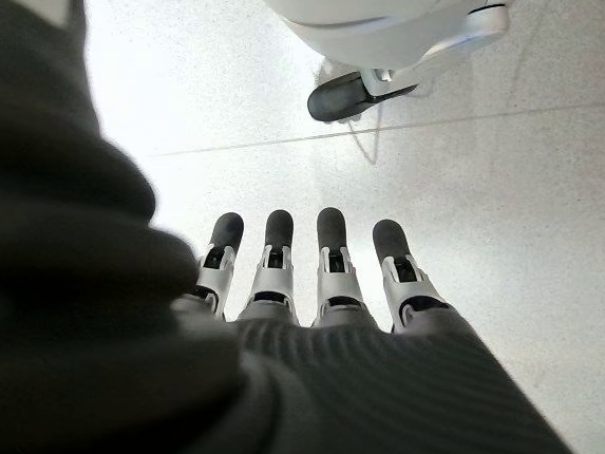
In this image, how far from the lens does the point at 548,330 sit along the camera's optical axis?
22.33 inches

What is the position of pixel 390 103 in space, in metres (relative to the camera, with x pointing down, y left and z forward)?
(-0.193, -0.136, 0.502)

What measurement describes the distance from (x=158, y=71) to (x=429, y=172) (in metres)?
0.49

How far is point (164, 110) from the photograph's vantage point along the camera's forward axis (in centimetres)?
55.3

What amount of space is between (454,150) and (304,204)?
0.25 meters

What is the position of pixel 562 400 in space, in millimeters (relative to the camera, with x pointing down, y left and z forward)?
(313, -467, 596)

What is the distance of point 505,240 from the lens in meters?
0.54

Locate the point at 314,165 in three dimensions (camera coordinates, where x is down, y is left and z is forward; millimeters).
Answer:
(-108, -19, 549)

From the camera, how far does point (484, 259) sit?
0.55 meters

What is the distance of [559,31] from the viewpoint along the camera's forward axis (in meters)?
0.44

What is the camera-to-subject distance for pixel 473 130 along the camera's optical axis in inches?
19.42

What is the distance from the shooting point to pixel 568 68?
45.5 cm

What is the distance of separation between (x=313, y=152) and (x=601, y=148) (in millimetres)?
416

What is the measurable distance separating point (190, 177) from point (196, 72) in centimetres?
18.5

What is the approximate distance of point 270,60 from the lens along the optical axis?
0.51 metres

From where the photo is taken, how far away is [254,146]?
55.1cm

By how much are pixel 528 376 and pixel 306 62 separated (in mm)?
671

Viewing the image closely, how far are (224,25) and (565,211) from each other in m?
0.61
